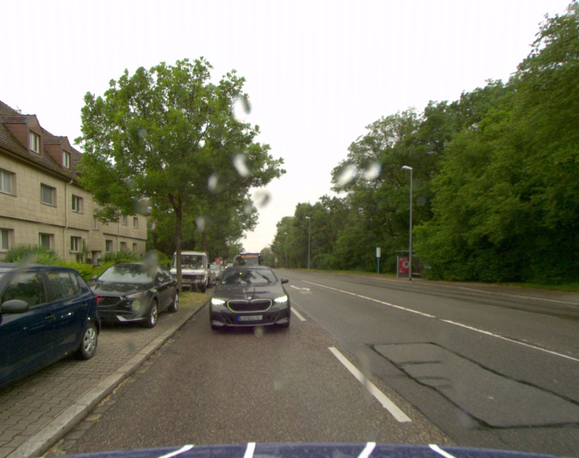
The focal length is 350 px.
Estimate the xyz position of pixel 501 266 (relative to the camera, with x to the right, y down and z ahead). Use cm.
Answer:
(1417, 266, 2562)

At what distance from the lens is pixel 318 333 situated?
8074 mm

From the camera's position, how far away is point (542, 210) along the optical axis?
811 inches

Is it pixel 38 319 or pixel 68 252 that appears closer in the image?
pixel 38 319

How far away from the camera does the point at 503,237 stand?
857 inches

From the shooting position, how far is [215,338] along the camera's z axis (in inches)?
304

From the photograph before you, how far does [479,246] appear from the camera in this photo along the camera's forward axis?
27.1 metres

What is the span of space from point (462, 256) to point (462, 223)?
2.77m

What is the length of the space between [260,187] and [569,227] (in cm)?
2024

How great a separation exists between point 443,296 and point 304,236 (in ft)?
181

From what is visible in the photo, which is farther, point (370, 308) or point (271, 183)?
point (271, 183)

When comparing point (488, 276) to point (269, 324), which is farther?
point (488, 276)

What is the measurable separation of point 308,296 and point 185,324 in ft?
27.4

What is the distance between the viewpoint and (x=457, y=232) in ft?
93.1

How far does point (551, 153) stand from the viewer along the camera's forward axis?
15460 mm

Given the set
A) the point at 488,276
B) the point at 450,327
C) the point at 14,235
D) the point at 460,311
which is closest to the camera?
the point at 450,327

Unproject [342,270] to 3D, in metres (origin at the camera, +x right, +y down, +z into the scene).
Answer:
(7.99, 6.79, 57.06)

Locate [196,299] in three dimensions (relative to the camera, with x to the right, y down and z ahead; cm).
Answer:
(-399, 301, 1444)

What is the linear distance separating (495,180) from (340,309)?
16.4 m

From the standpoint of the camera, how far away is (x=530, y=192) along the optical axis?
21631 millimetres

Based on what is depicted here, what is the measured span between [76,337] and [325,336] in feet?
16.3

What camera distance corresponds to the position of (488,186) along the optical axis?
2416 centimetres

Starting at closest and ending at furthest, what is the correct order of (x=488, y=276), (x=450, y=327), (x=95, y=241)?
(x=450, y=327)
(x=95, y=241)
(x=488, y=276)
